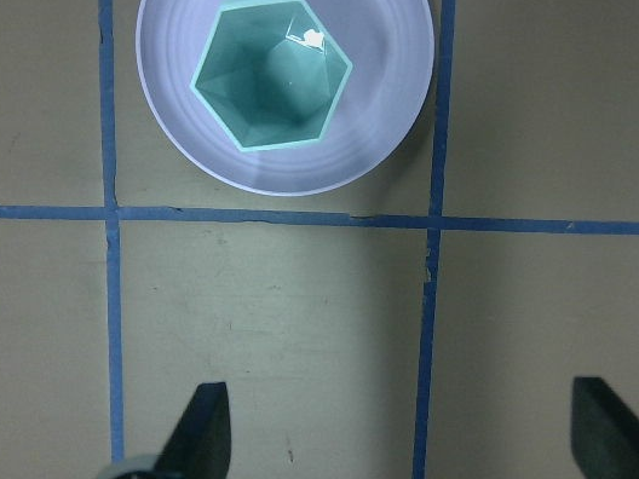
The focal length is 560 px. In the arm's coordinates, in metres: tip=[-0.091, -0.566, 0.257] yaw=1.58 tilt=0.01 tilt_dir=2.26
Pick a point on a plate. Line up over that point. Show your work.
Plate: at (375, 79)
Going straight down, the gripper lands at: (368, 230)
Offset right in the picture ≈ 0.007 m
Offset up in the picture ≈ 0.111 m
Picture right, in the arm's axes = (cos(yaw), sin(yaw)) = (cos(1.58), sin(1.58)) = (-0.009, 1.000)
Picture up, in the arm's axes = (-sin(yaw), cos(yaw)) = (-1.000, -0.009)
Move = offset right · picture right + offset up · picture up = 0.007 · (-0.009, 1.000) + 0.111 · (-1.000, -0.009) = (-0.111, 0.006) m
Target = tip + move = (-0.091, -0.566) + (-0.111, 0.006) = (-0.202, -0.560) m
Distance to move = √((-0.111)² + 0.006²) = 0.111 m
Lined up before the move (within 0.02 m)? 0.111 ≥ 0.02, so no
